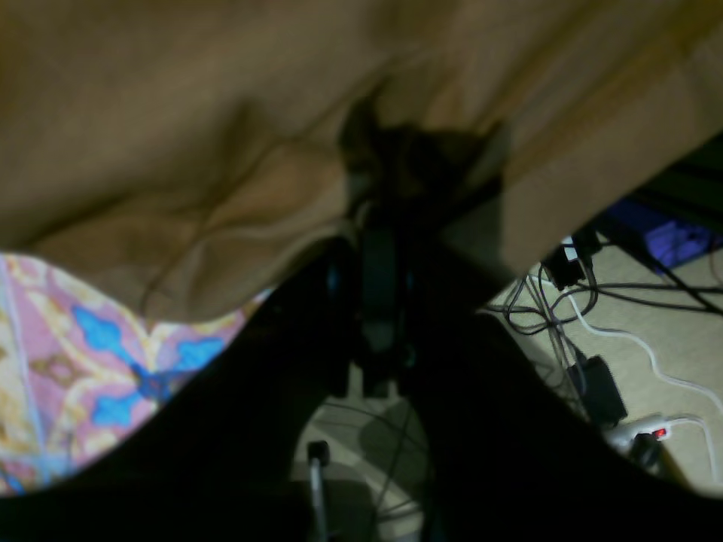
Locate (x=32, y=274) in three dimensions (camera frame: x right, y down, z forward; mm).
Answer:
(-91, 1, 116)

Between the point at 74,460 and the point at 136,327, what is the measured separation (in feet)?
0.208

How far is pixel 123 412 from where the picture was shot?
135 millimetres

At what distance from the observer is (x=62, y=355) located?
0.127 meters

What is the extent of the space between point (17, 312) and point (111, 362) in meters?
0.029

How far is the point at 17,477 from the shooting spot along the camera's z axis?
149mm

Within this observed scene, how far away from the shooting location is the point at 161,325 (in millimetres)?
121

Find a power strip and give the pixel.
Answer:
(638, 431)

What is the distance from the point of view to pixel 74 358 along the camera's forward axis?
12.7cm

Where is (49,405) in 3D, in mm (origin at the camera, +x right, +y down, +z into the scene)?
(-101, 44, 134)

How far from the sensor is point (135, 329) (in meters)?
0.122

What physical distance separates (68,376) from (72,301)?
2.8cm

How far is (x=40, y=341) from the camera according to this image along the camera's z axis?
0.409 ft

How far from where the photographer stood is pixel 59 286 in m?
0.117

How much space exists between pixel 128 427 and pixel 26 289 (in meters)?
0.054
